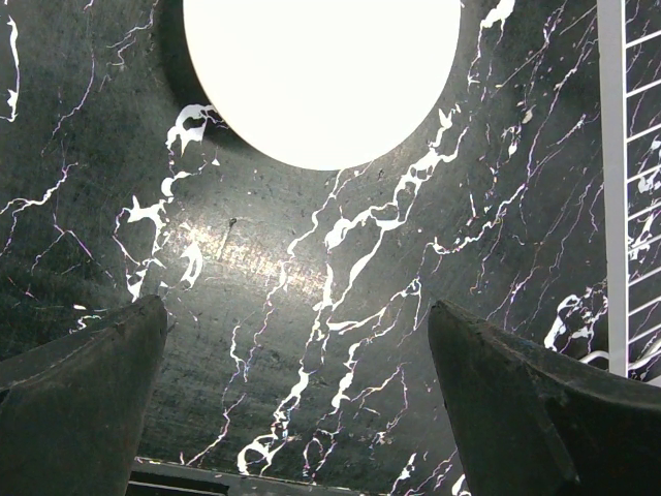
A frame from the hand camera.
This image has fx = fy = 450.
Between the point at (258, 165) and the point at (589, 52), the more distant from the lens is the point at (589, 52).
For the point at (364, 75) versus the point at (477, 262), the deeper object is the point at (477, 262).
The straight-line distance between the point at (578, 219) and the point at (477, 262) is 9.0 cm.
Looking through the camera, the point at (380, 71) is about 20.3 cm away.
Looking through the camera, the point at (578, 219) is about 34.4 cm away.
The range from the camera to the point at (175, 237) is 24.1 cm.
